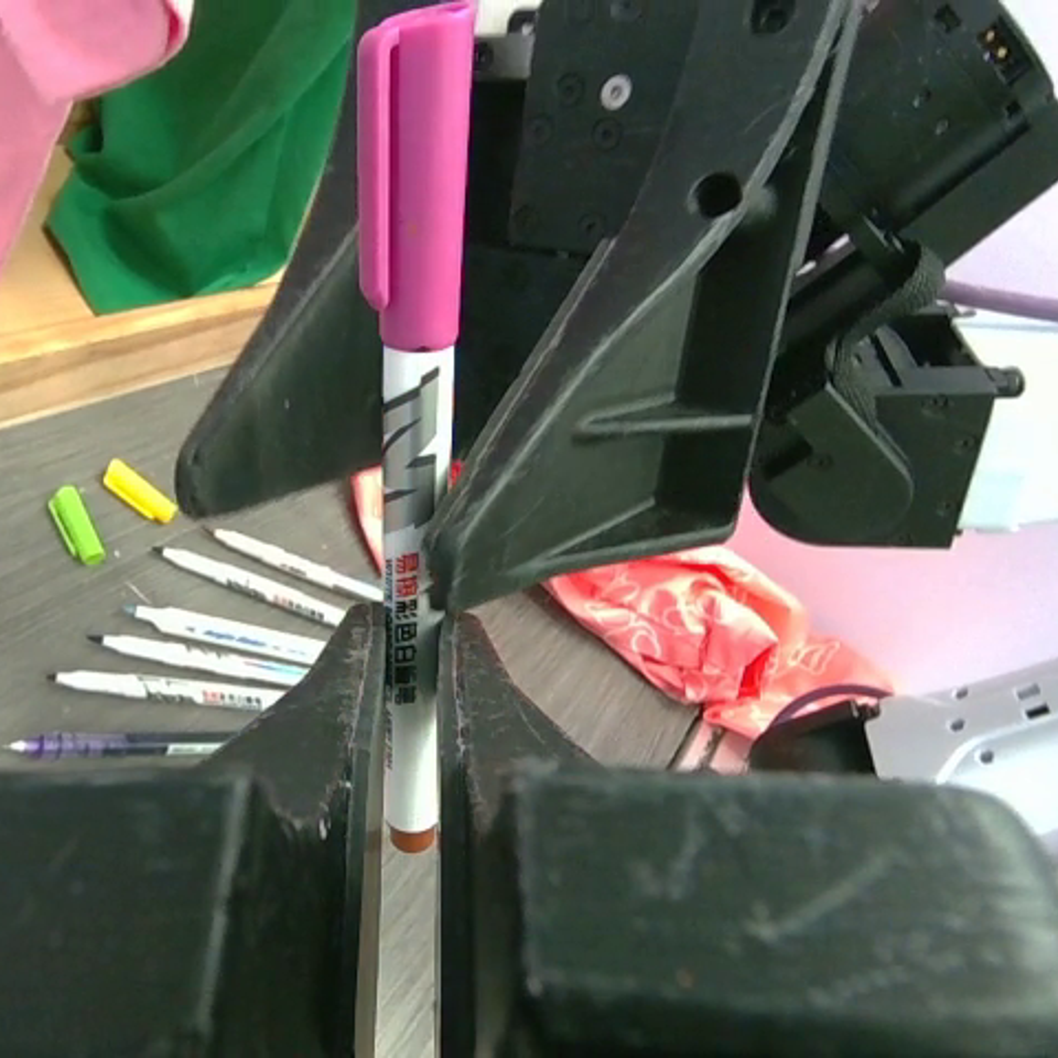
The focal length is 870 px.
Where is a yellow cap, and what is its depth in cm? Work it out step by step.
Pixel: (124, 483)
Edges: (107, 469), (171, 519)
Span in pixels = √((171 − 107)² + (519 − 469)²) = 81 px
Actual span ≈ 4.2 cm
Distance from the camera = focal length × actual span / span in pixels = 870 × 4.2 / 81 = 45.1 cm
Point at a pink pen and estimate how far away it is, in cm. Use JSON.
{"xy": [413, 60], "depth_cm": 9.9}
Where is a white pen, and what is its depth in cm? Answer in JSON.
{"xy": [223, 574], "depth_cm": 44.9}
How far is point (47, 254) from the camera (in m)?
0.54
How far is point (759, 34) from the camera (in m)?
0.14
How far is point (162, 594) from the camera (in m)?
0.43
